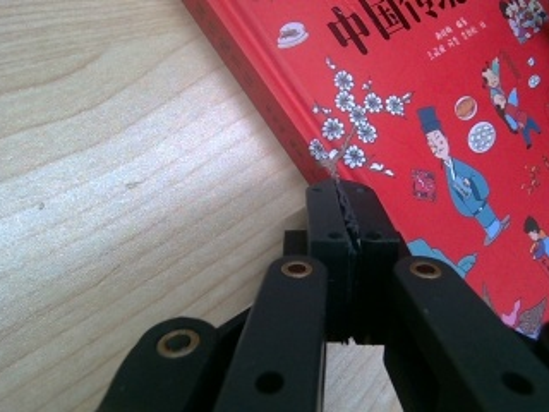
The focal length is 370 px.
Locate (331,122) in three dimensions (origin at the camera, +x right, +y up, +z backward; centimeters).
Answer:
(1.6, 2.2, -10.0)

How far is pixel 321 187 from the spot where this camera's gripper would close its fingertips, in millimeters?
21

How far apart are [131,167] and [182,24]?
0.047 m

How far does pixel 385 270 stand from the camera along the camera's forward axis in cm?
7.2

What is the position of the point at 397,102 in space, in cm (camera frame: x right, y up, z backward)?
(3.7, 3.1, -11.0)

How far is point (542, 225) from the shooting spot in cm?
12.6

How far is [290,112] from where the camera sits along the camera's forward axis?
10.0cm

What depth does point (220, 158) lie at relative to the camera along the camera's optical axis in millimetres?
106

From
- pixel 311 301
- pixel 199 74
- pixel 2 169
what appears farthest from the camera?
pixel 199 74

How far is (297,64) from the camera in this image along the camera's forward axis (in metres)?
0.100

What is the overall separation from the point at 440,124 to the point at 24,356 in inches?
4.91

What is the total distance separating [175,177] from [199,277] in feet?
0.088

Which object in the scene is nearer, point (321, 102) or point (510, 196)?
point (321, 102)

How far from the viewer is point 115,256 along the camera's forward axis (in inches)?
3.57

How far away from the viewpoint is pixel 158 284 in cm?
9.2

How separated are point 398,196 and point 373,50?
4.6 cm

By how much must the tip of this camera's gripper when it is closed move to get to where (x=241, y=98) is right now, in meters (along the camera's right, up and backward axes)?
(-0.028, 0.034, -0.002)

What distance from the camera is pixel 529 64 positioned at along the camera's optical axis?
0.151 metres

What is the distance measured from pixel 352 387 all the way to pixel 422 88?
0.094 metres

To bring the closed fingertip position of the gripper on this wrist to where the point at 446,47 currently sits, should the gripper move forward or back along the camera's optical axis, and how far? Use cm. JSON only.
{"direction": "forward", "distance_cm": 1.8}

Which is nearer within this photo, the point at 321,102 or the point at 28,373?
the point at 28,373

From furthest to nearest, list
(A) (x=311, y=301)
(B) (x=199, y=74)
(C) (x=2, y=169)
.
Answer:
(B) (x=199, y=74)
(C) (x=2, y=169)
(A) (x=311, y=301)

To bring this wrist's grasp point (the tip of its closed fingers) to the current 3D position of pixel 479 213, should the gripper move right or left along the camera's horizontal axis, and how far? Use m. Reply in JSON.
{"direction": "right", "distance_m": 0.047}

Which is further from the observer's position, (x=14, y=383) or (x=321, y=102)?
(x=321, y=102)

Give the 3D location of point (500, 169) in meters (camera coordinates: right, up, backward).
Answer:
(0.078, 0.013, -0.124)

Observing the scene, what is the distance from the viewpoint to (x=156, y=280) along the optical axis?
92 millimetres

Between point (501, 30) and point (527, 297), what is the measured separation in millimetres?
110
